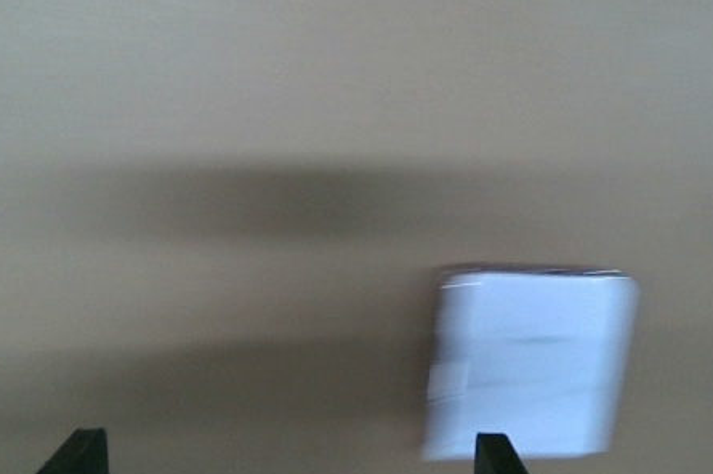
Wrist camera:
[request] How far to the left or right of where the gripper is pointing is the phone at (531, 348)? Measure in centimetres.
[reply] 9.7 cm right, approximately.
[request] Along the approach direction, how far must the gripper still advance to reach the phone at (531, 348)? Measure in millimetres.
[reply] Around 107 mm forward.
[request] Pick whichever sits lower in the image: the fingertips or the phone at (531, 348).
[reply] The fingertips are lower in the image.
